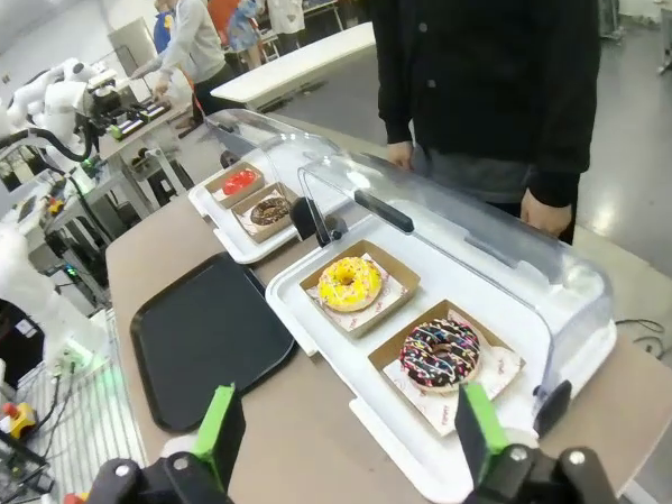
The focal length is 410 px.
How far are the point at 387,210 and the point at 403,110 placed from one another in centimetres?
50.5

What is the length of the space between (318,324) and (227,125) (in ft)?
1.55

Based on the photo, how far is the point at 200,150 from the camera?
3438 mm

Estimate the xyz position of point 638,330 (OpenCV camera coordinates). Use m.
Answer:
(1.093, 0.271, 1.151)

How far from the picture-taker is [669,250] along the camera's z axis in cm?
132.7

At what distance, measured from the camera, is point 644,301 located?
48.16 inches

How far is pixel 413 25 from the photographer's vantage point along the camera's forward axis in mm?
611

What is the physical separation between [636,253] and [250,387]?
1660 millimetres

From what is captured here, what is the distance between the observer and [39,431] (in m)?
0.76

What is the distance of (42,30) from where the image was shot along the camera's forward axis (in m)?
3.33

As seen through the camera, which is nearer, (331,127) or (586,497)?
(586,497)

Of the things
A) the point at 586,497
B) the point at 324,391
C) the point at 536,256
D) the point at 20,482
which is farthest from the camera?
the point at 20,482

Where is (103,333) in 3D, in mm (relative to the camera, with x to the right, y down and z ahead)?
(-643, 221, 977)

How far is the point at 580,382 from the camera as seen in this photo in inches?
14.34

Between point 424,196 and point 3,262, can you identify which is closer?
point 424,196

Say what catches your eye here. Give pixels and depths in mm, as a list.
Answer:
- white display tray [350, 377]: 495 mm
- black tray [210, 332]: 650 mm

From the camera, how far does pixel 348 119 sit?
11.157ft

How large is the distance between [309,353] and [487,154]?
1.516 feet
